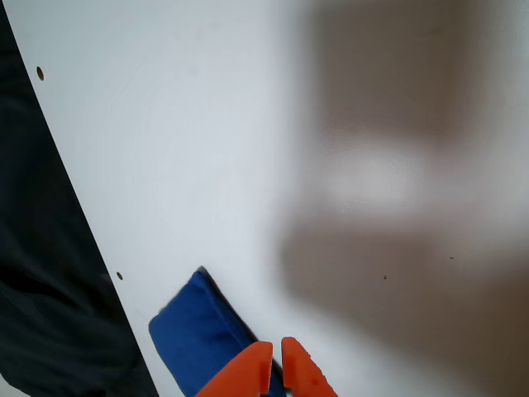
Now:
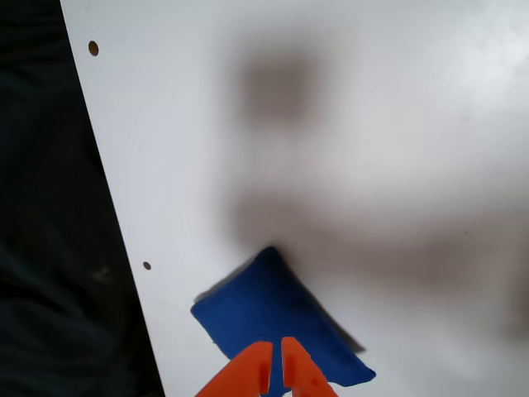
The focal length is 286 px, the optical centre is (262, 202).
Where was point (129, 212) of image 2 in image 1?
[95, 225]
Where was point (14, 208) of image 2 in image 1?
[27, 213]
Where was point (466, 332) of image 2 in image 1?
out of view
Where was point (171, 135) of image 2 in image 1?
[109, 152]
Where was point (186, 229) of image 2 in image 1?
[139, 246]
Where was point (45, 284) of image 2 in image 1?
[61, 282]
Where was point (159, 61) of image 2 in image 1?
[86, 78]
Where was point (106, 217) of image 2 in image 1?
hidden
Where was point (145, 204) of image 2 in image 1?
[105, 219]
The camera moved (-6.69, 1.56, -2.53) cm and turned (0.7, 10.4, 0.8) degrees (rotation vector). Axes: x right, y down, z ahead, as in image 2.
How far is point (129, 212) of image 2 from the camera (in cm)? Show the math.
In image 1: (95, 225)
Lens distortion: small
With the camera's turn undone = (95, 225) rotated by (-0.7, -10.4, -0.8) degrees = (16, 235)
Parallax in x = 16 − 129 = -113 px
Pixels from centre = 16 − 262 = -246 px
Depth = (focal length × move right − pixels from centre × move ahead) ÷ parallax = (286 × (-6.69) − (-246) × (-2.53)) ÷ (-113) = (-1913.34 − 622.38) ÷ (-113) = -2535.72 ÷ (-113) = 22.4 cm
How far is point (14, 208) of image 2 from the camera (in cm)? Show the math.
In image 1: (27, 213)
Lens distortion: small
With the camera's turn undone = (27, 213) rotated by (-0.7, -10.4, -0.8) degrees = (-77, 223)
Parallax in x = -77 − 14 = -91 px
Pixels from centre = -77 − 262 = -339 px
Depth = (focal length × move right − pixels from centre × move ahead) ÷ parallax = (286 × (-6.69) − (-339) × (-2.53)) ÷ (-91) = (-1913.34 − 857.67) ÷ (-91) = -2771.01 ÷ (-91) = 30.5 cm
